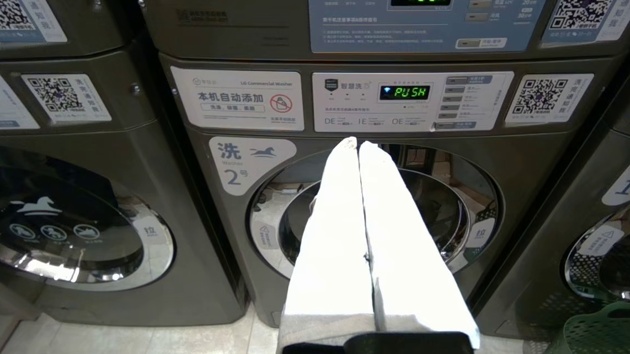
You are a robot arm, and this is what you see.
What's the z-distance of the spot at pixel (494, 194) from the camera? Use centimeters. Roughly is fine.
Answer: 68
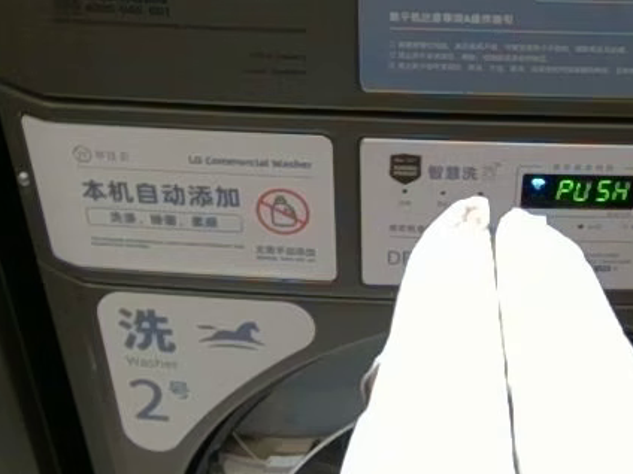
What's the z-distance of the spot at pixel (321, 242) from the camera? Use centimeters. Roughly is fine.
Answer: 61
